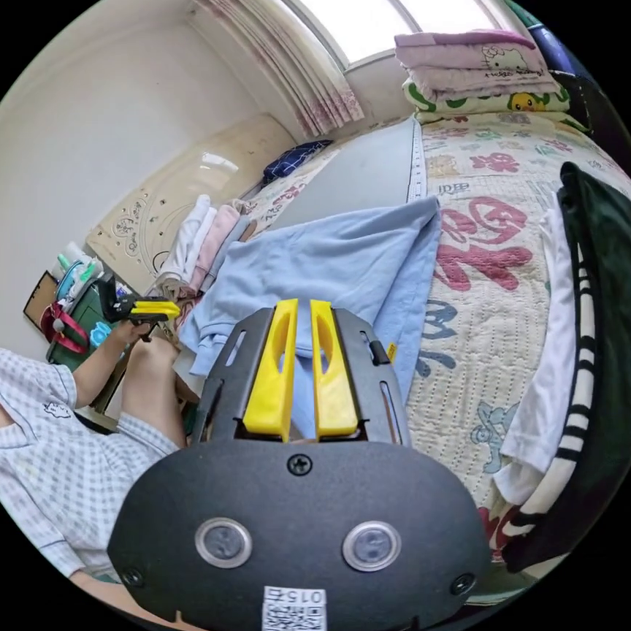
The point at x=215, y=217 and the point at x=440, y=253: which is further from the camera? the point at x=215, y=217
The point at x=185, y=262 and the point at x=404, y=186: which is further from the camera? the point at x=185, y=262
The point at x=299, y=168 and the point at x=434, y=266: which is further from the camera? the point at x=299, y=168
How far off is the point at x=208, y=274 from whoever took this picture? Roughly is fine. 68 cm
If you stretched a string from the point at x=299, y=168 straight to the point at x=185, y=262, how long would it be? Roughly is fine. 121 cm
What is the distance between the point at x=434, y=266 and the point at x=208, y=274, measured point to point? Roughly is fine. 70 cm
